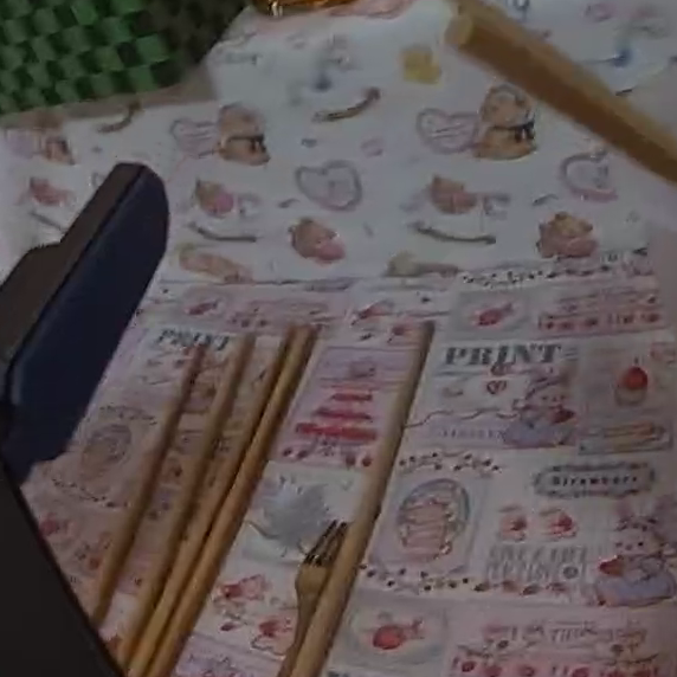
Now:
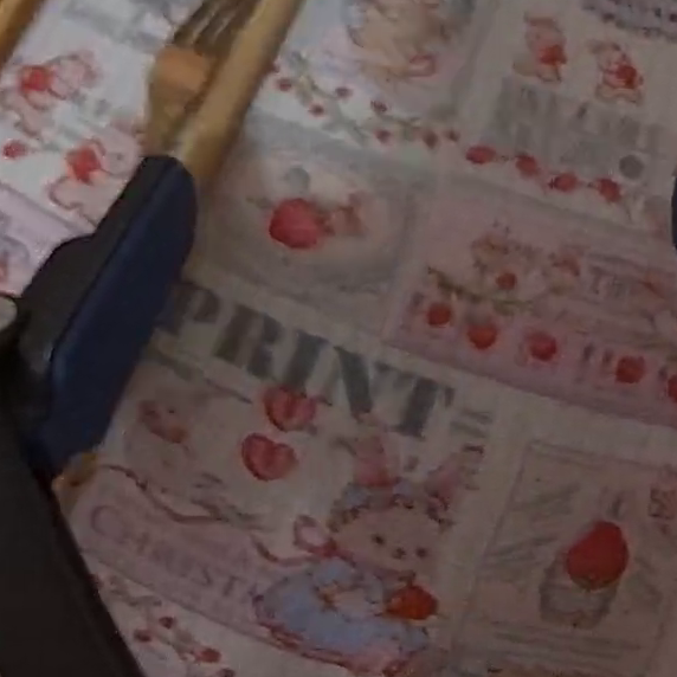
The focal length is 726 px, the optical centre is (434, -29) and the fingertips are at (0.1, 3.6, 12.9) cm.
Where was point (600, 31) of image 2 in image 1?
[547, 503]
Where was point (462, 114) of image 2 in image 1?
[469, 568]
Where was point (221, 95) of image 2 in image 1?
[335, 581]
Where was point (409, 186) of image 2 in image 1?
[444, 609]
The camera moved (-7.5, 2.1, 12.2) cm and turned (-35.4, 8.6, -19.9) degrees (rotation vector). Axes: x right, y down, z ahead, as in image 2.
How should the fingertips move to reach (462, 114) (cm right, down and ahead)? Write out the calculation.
Match in image 1: (469, 568)
Lens distortion: too large to triangulate
Depth by eye: about 14.2 cm
Right of the camera = (x - centre x) * depth / focal length = (462 - 434) * 14.2 / 726 = 0.5 cm
Down from the camera = (y - centre y) * depth / focal length = (114 - (-29)) * 14.2 / 726 = 2.8 cm
Offset = (right, down, depth) - fingertips = (0.5, 2.8, 14.2) - (0.1, 3.6, 12.9) = (0.4, -0.8, 1.3) cm
Between the fingers? maybe
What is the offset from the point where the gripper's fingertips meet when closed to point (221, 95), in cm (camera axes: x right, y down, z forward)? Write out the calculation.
Match in image 1: (335, 581)
Lens distortion: too large to triangulate
Depth by eye: about 14.0 cm
Right of the camera: about -4.3 cm
Down from the camera: about 2.5 cm
Offset = (right, down, depth) - fingertips = (-4.3, 2.5, 14.0) - (0.1, 3.6, 12.9) = (-4.4, -1.1, 1.1) cm
Between the fingers? maybe
